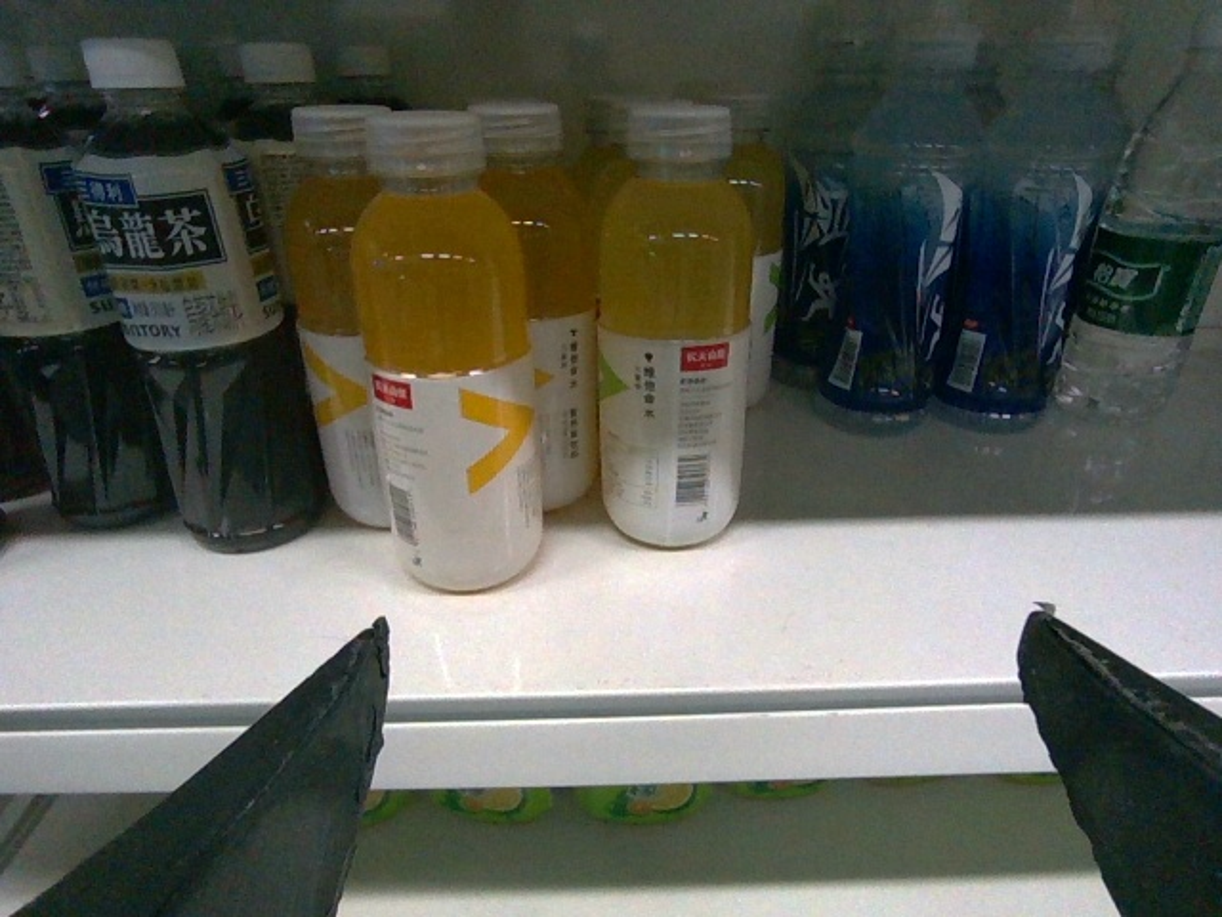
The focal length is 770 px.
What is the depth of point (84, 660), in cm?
29.4
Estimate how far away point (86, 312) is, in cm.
32.8
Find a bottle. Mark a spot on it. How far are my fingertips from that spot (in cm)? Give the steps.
Where the fingertips would meet: pixel (694, 643), depth ≈ 10.1 cm
Bottle: pixel (440, 272), depth ≈ 26.8 cm
Ahead = object depth - fingertip depth = 26.8 - 10.1 = 16.7 cm
Right of the fingertips ≈ -7.4 cm
Down from the fingertips ≈ -9.3 cm
Straight-line distance = √(ahead² + right² + down²) = √(16.7² + (-7.4)² + (-9.3)²) = 20.5 cm
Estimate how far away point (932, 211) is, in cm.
41.1
